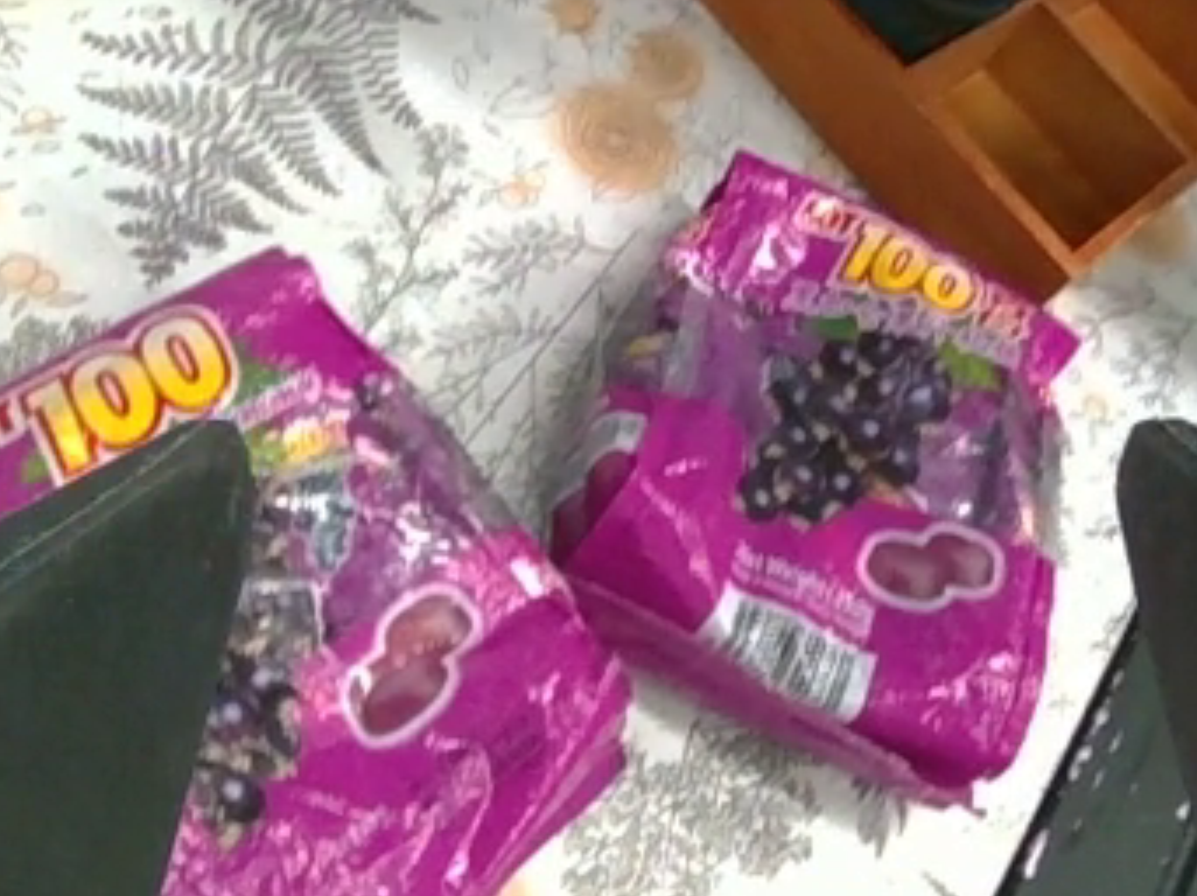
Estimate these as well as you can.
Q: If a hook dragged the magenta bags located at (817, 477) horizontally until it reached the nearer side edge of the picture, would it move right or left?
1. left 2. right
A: 2. right
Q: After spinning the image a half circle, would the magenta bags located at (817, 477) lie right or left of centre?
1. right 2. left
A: 2. left
